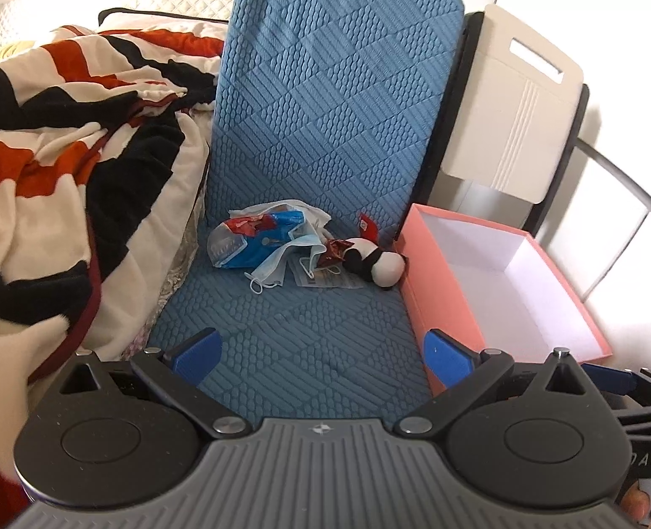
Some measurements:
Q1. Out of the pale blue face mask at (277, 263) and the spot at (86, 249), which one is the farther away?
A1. The pale blue face mask at (277, 263) is further.

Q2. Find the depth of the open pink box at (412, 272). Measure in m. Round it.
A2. About 0.52 m.

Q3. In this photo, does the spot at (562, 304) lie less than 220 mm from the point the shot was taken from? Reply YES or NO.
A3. NO

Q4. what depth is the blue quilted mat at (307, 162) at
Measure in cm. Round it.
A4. That's 53 cm.

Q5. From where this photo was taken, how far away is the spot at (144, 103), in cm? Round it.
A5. The depth is 40 cm.

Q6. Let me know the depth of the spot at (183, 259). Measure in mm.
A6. Its depth is about 447 mm.

